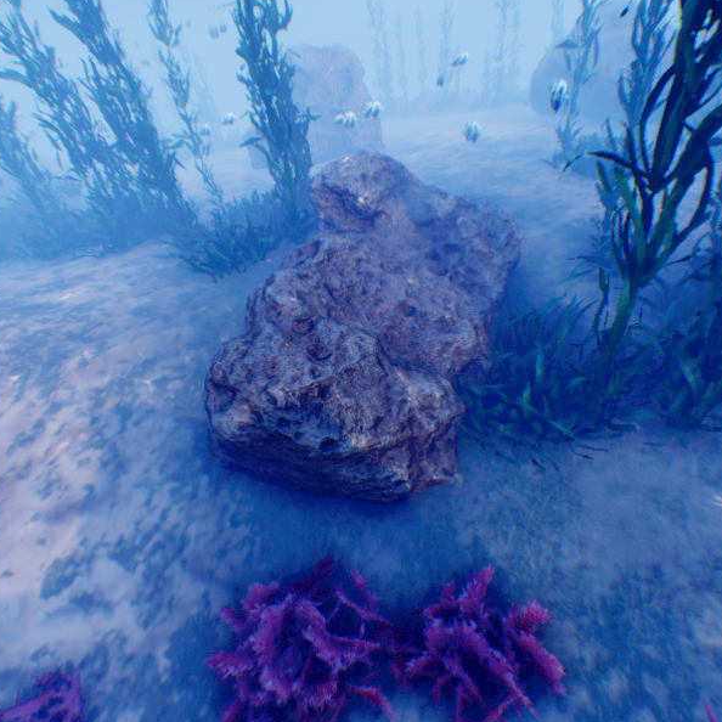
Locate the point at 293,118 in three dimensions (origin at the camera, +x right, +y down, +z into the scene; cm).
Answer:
(-169, -607, 957)

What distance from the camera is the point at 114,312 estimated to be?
766 cm

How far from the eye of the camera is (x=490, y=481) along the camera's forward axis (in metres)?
5.13

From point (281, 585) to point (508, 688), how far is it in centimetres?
254

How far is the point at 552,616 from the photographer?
12.8ft

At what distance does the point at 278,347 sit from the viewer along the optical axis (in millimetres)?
4731

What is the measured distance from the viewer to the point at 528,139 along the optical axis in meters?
15.5

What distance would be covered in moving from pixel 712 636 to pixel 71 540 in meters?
7.18

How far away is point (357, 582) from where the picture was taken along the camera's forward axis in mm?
4509

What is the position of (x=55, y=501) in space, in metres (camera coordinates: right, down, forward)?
(-4.28, 1.96, 5.37)

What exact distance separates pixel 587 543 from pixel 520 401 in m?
1.95

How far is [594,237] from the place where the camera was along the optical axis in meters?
7.76

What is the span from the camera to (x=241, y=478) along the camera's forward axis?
5.63 m

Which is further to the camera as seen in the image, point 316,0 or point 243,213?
point 316,0

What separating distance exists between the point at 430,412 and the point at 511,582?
1979 mm

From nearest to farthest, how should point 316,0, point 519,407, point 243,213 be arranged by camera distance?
point 519,407 → point 243,213 → point 316,0

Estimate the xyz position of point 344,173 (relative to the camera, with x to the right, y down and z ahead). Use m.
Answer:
(-0.31, -3.52, 7.20)

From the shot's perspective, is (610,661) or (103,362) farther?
(103,362)

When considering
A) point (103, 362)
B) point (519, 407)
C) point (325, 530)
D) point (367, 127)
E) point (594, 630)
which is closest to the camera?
point (594, 630)

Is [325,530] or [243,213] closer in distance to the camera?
[325,530]

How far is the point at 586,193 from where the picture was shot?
9.38 m

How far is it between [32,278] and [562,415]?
12.6m

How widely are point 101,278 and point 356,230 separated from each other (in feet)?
21.8
